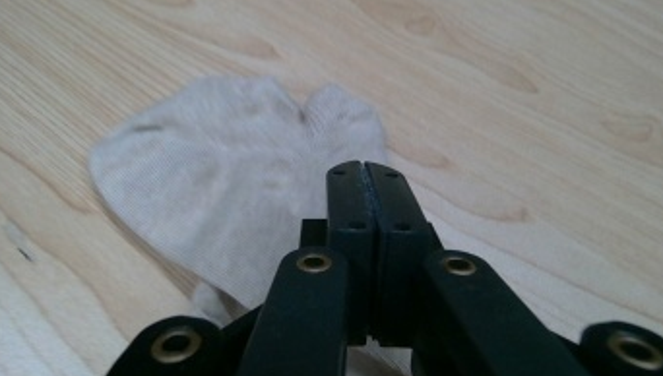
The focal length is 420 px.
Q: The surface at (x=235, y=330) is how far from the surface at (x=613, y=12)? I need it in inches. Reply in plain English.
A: The Euclidean distance from the surface at (x=613, y=12) to the surface at (x=235, y=330) measures 9.3 inches.
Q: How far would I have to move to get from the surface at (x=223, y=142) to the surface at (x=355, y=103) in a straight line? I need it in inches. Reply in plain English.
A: The actual distance between the surface at (x=223, y=142) and the surface at (x=355, y=103) is close to 2.1 inches.
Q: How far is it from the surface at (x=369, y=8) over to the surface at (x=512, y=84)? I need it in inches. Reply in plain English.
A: Going straight from the surface at (x=369, y=8) to the surface at (x=512, y=84) covers 2.9 inches.
